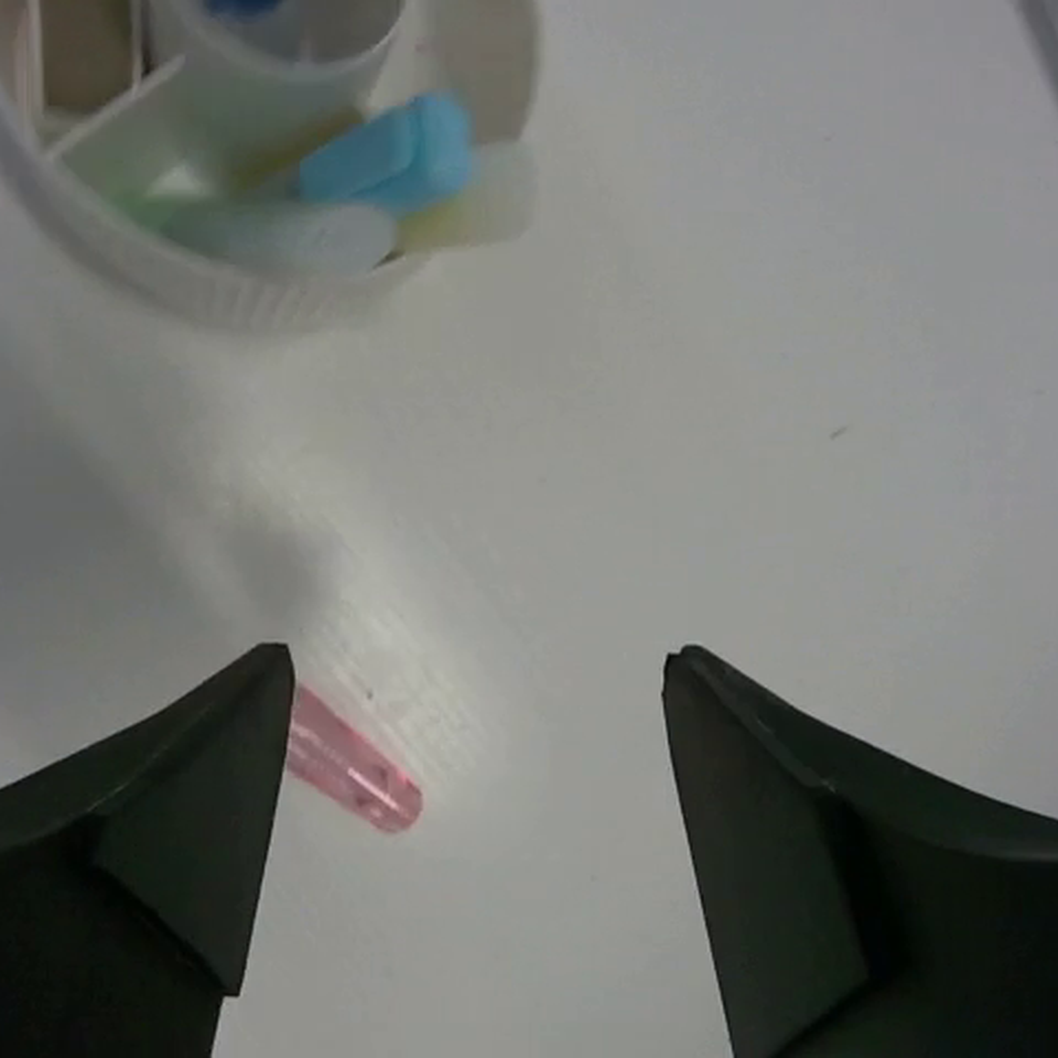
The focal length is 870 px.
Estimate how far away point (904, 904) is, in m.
0.065
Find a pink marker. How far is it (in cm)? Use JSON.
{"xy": [349, 776], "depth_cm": 32.1}
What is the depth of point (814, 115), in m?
0.384
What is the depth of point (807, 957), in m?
0.084
